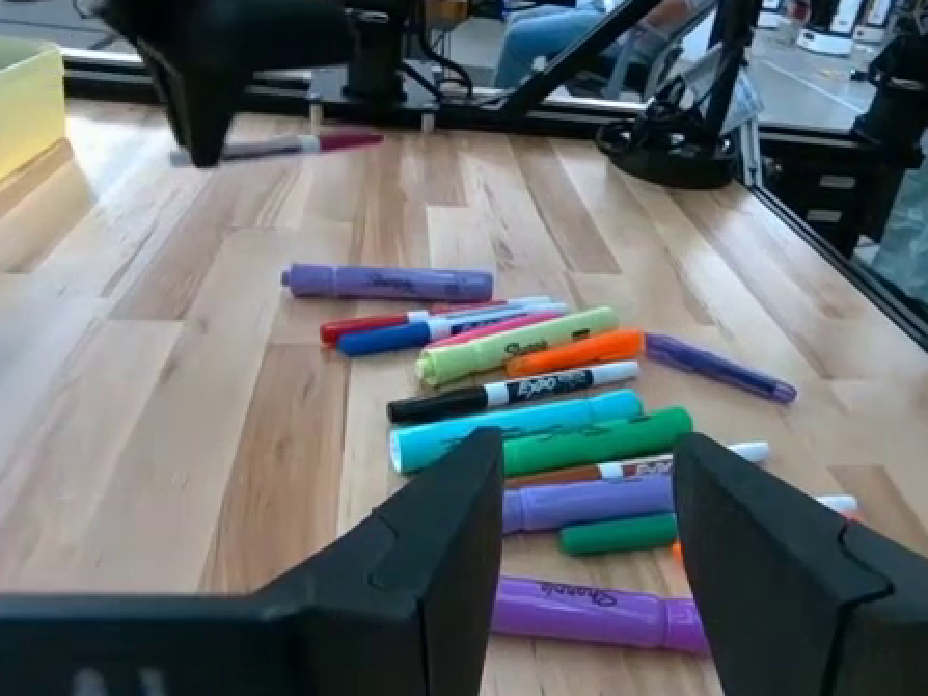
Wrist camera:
Copying the photo's arrangement of the orange marker near (x=611, y=345) and the yellow-green marker near (x=445, y=364) onto a shelf, which side would the yellow-green marker near (x=445, y=364) occupy, right or left?
Left.
If a flashlight at the yellow-green marker near (x=445, y=364) were aimed straight at the orange marker near (x=611, y=345), which way across the photo would its beam point, left or right?
Right.
With two side-by-side cameras at this spot, which would have the bigger pixel offset between views: the purple marker near (x=542, y=609) or the orange marker near (x=611, y=345)?
The purple marker.
If a radar at the camera scanned the scene, which of the yellow-green marker near (x=445, y=364) or the purple marker near (x=542, y=609) would give the longer echo delay?
The yellow-green marker.
If you pan a magnifier upward starting at the photo's bottom edge, which of the purple marker near (x=542, y=609) or the yellow-green marker near (x=445, y=364) does it pass over first?
The purple marker.
